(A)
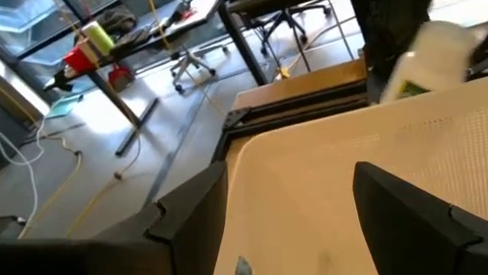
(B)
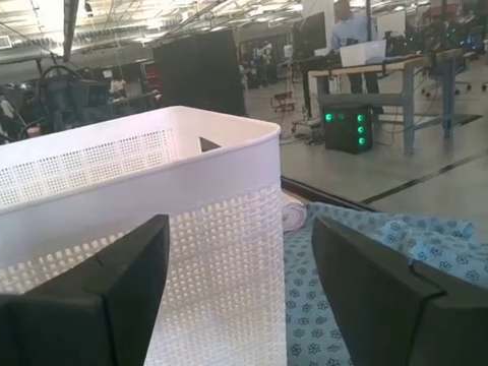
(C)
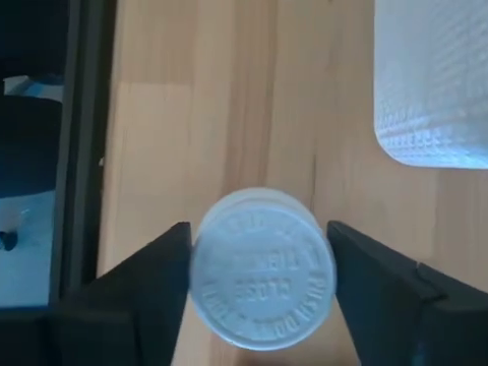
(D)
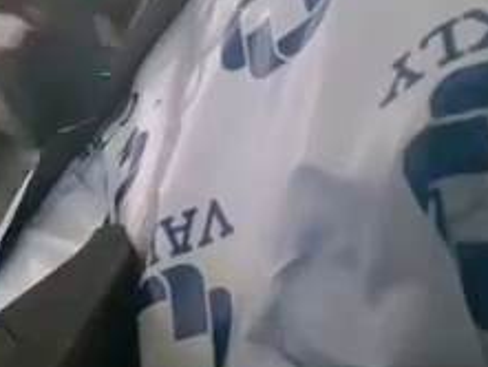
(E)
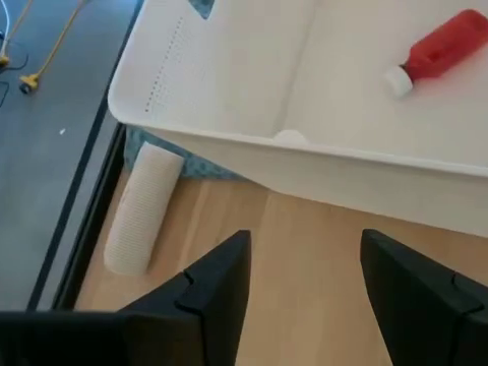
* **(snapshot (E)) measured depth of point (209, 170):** 0.4 m
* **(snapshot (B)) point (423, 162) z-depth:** 3.2 m
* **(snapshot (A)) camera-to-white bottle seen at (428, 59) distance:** 0.3 m
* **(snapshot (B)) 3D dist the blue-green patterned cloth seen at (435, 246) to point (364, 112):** 3.7 m
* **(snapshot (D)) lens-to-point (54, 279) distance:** 0.1 m
